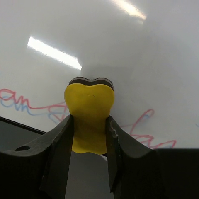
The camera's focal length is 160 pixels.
the whiteboard near column 163, row 62 distance (gripper tips): 9.6 centimeters.
